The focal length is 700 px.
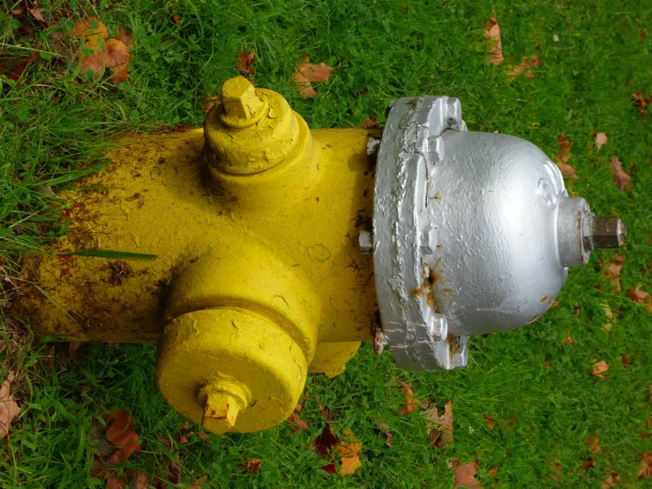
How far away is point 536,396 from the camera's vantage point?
3662 mm

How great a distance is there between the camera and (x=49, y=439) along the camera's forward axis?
2092mm

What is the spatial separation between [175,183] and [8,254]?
0.51 m

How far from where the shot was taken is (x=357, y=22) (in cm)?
324

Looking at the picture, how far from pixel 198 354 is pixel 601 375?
306 cm

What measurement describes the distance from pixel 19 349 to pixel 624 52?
162 inches

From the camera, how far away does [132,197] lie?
189cm

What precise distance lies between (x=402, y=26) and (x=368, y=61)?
30 centimetres

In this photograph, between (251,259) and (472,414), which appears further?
(472,414)

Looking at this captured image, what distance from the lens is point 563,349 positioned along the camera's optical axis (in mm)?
3871

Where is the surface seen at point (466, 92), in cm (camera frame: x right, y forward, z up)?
(72, 362, 78)

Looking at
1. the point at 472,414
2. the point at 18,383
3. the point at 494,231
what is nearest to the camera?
the point at 494,231

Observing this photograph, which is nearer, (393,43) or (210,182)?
(210,182)

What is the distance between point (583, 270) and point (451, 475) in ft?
5.08

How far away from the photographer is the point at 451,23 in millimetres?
3643

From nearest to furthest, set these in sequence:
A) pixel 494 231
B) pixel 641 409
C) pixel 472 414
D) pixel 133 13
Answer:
pixel 494 231 → pixel 133 13 → pixel 472 414 → pixel 641 409

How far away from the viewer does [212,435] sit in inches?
99.3

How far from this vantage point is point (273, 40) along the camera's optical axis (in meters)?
2.93

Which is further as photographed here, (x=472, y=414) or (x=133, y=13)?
(x=472, y=414)

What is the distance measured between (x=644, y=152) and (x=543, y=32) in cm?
106

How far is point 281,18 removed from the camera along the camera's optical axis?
9.87ft

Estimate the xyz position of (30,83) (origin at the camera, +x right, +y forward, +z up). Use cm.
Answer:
(-91, 217, 50)

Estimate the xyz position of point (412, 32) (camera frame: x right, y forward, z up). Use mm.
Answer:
(429, 3486, 1052)
